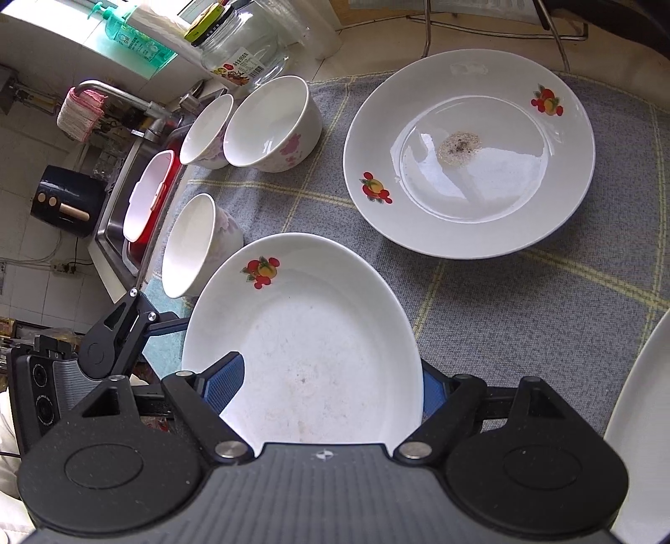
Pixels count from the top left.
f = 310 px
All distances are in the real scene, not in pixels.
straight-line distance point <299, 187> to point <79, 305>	1932 mm.
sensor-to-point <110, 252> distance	708 mm.
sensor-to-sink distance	861 mm.
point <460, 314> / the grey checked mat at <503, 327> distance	29 mm.
